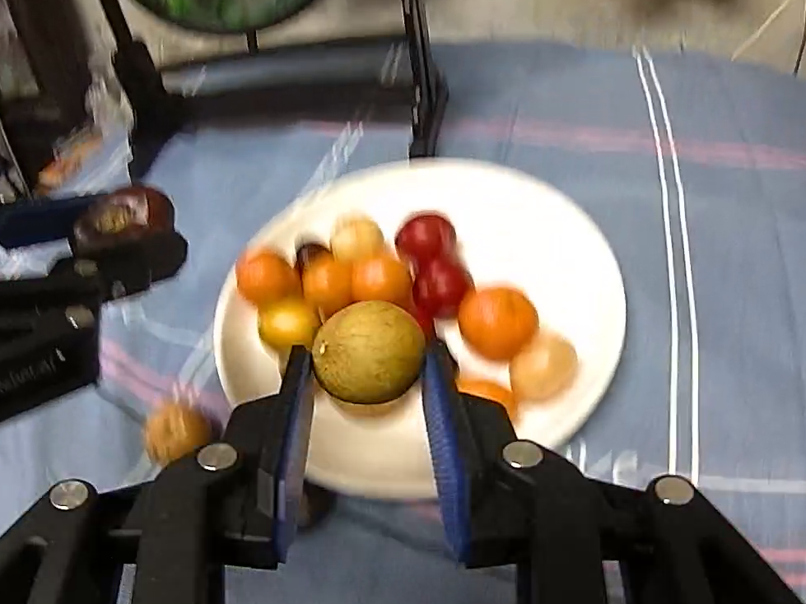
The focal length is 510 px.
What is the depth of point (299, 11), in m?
0.449
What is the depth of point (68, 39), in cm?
135.0
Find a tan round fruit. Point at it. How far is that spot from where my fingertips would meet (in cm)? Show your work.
Where the fingertips would meet: pixel (375, 371), depth: about 12.9 cm
Tan round fruit: pixel (370, 350), depth: about 11.0 cm
Forward = object depth - fingertip depth = 11.0 - 12.9 = -1.9 cm
Right of the fingertips: about -0.1 cm
Down from the fingertips: about -1.0 cm
Total distance = sqrt(forward^2 + right^2 + down^2) = sqrt((-1.9)^2 + (-0.1)^2 + (-1.0)^2) = 2.1 cm
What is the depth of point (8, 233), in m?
0.151
